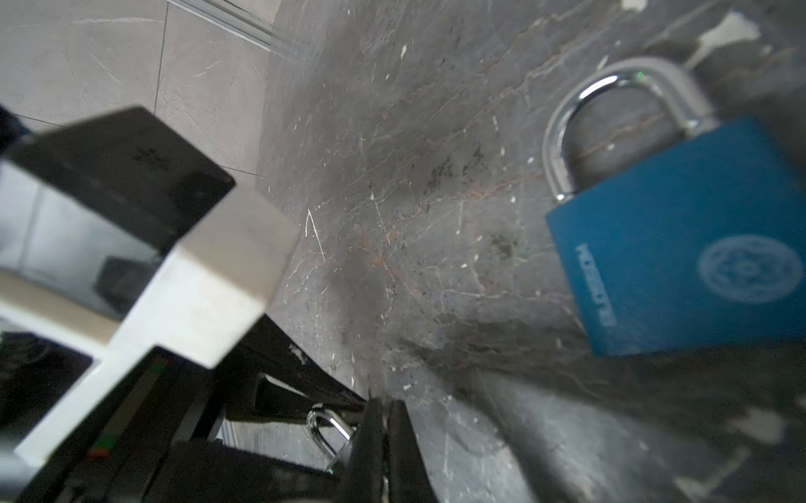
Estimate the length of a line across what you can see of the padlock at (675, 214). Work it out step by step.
Real size ≈ 5.6 cm
Endpoints: (663, 59), (687, 348)
Size in the image = √((687 − 663)² + (348 − 59)²) = 290 px
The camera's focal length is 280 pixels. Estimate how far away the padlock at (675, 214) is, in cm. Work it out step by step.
Distance from the camera = focal length × real size ÷ size in the image = 280 × 5.6 ÷ 290 = 5.4 cm
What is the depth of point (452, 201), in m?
0.119
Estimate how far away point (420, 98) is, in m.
0.143
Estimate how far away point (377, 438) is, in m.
0.074
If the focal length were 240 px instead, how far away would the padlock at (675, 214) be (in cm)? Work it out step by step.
Distance from the camera = focal length × real size ÷ size in the image = 240 × 5.6 ÷ 290 = 4.6 cm
